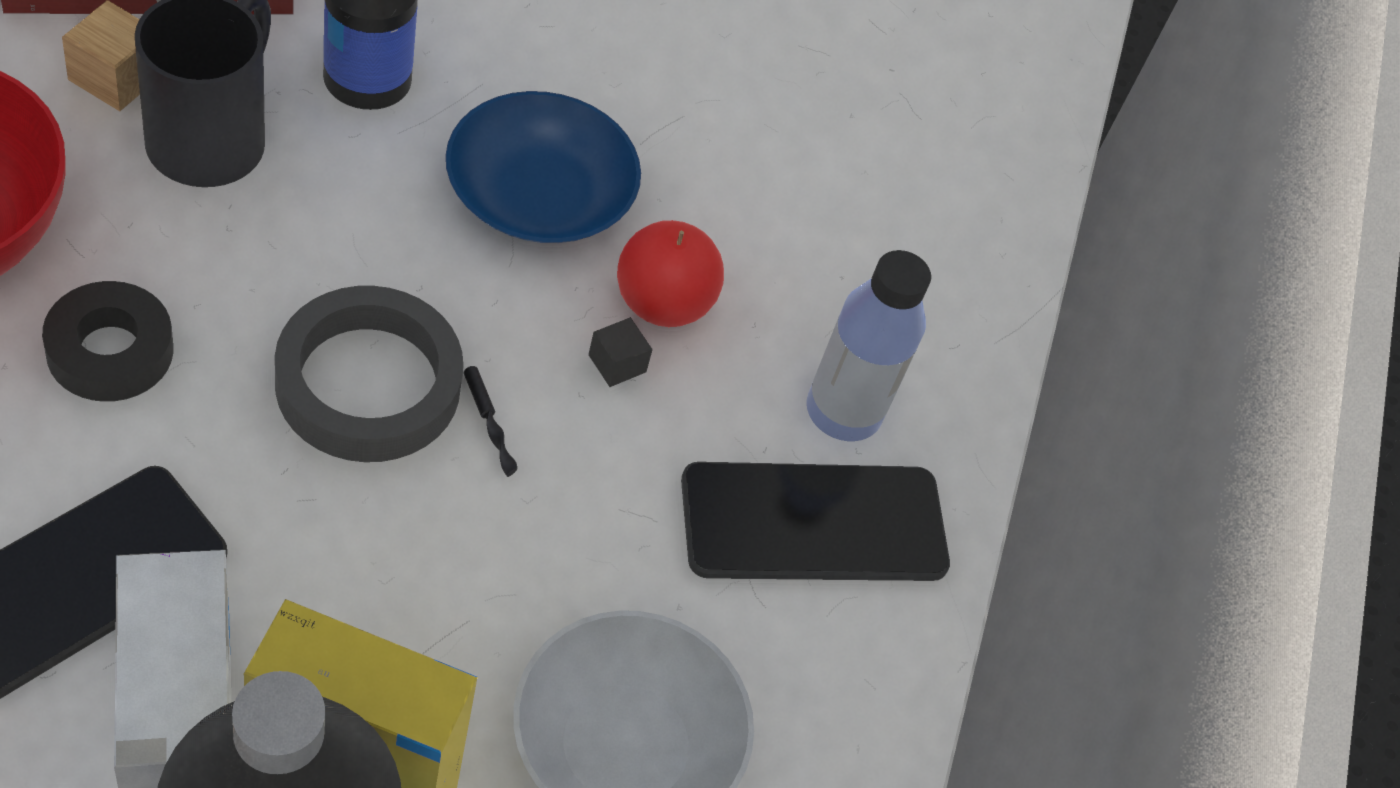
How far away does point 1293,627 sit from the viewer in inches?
32.52

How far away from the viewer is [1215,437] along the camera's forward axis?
3.524 ft

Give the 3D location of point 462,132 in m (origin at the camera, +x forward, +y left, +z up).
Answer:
(1.160, 0.145, 0.159)

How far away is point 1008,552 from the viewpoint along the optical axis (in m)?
1.637

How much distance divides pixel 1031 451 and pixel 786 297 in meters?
0.607

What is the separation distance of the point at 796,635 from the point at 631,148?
0.329 m

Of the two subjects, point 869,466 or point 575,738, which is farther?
point 869,466

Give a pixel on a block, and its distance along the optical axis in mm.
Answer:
(620, 352), 1085 mm

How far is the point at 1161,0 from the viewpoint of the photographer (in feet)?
7.945

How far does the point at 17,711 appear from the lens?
933mm

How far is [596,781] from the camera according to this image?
961 mm

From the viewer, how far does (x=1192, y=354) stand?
1204mm

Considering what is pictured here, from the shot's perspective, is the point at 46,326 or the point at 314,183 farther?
the point at 314,183

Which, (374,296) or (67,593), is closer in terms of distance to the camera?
(67,593)

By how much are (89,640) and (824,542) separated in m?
0.392

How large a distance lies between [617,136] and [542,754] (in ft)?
1.345

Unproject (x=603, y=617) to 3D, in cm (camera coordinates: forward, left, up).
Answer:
(98.0, 5.0, -11.5)

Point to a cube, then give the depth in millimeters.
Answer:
(104, 55), 1120 millimeters

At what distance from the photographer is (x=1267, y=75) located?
4.181 ft
